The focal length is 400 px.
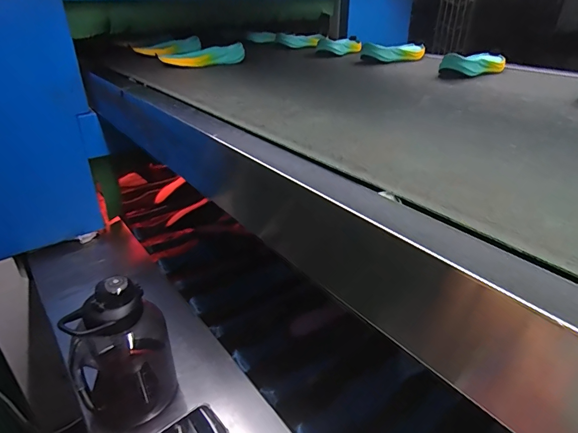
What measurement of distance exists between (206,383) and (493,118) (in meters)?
0.61

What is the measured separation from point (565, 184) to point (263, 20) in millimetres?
1124

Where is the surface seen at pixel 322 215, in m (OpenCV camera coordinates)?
(0.061, -0.001, 0.718)

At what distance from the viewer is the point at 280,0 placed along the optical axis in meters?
1.24

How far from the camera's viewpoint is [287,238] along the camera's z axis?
720 mm

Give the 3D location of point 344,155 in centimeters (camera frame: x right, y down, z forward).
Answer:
(6.1, -6.6, 43.5)

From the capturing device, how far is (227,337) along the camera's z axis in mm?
850

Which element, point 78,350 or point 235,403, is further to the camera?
point 235,403

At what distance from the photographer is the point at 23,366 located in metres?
1.15

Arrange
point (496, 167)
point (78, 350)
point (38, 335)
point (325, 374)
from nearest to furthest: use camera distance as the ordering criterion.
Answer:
point (496, 167), point (78, 350), point (325, 374), point (38, 335)

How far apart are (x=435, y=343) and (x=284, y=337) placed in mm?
324

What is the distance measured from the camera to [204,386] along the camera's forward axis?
0.67 meters

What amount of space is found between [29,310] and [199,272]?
0.47m

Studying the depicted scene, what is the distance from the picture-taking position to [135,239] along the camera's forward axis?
3.912ft

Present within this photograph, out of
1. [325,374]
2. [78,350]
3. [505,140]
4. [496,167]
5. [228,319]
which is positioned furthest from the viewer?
[228,319]

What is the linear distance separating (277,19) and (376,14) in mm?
378

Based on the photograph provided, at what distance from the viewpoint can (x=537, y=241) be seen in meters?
0.28

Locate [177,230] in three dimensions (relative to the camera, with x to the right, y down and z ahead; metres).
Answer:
(-0.338, 0.042, 1.214)

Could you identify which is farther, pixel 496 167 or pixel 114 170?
pixel 114 170

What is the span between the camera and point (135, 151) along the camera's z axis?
1076 mm

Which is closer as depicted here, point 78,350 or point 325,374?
point 78,350

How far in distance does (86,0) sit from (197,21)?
0.37 metres

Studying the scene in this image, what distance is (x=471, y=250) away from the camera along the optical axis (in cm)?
27.5
